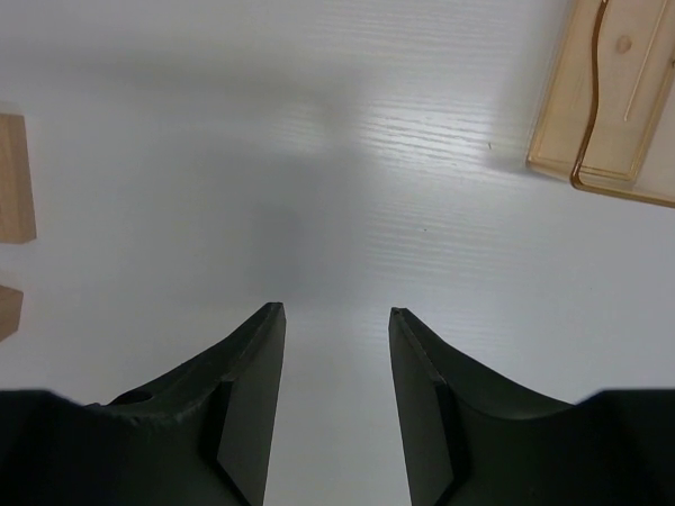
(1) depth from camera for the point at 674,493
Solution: 29 millimeters or so.
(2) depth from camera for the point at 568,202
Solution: 270 millimeters or so.
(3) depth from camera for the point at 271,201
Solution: 270 millimeters or so.
